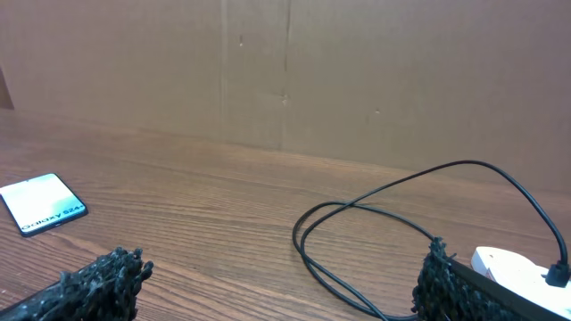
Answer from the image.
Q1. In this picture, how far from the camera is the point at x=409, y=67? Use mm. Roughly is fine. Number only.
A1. 534

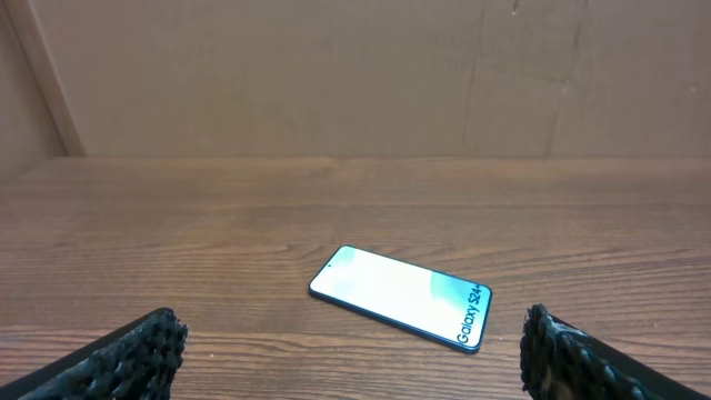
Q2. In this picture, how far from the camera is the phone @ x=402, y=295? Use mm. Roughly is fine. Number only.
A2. 323

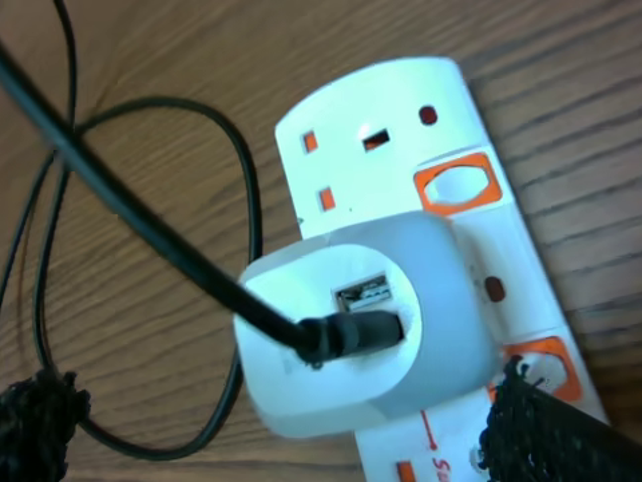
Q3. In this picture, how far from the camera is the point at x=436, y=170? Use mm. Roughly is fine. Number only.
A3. 133

